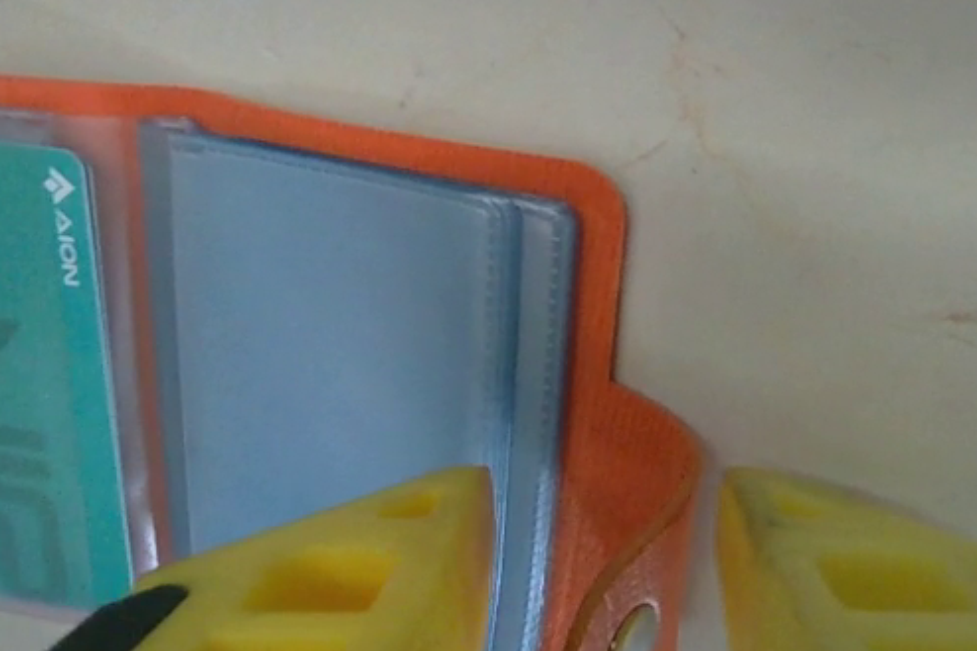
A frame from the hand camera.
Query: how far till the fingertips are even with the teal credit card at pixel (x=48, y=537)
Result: 1.1 inches
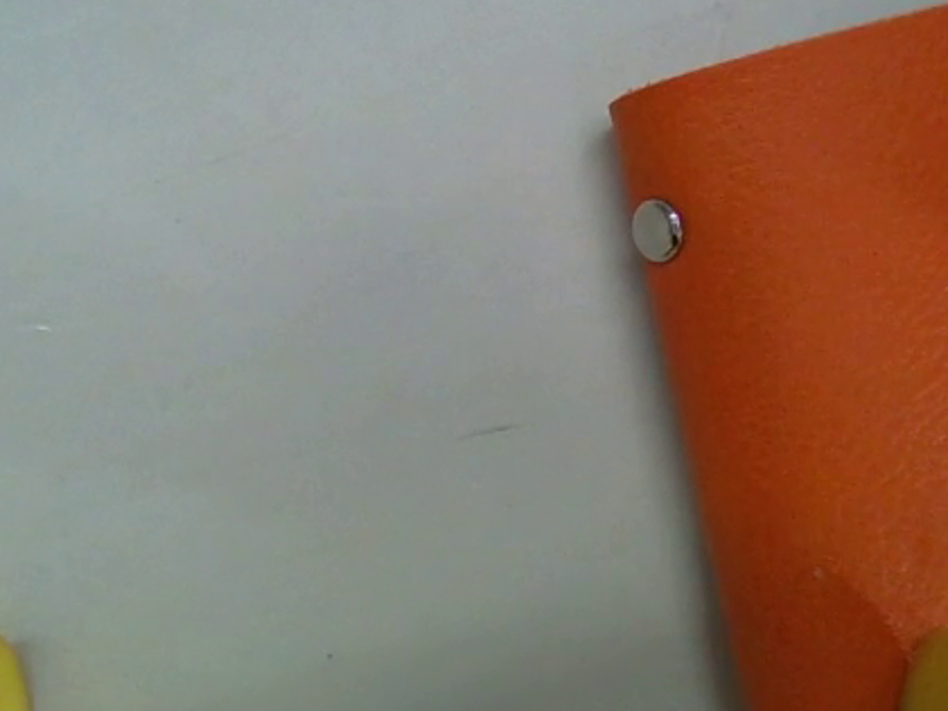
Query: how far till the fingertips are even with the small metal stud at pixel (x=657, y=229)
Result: 0.6 inches
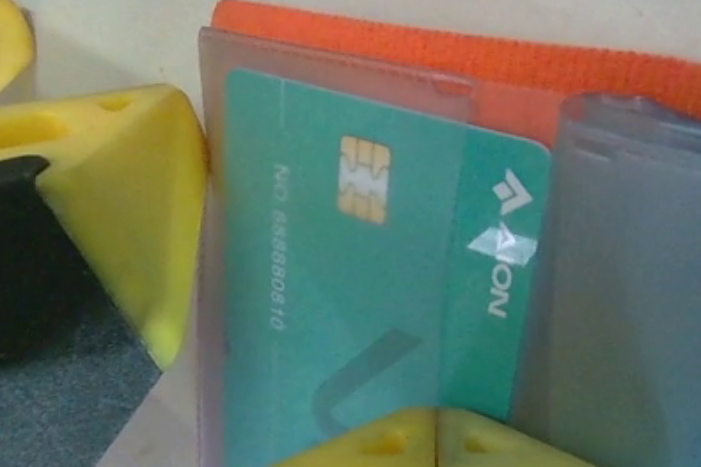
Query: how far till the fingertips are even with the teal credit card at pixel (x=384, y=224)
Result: 0.7 inches
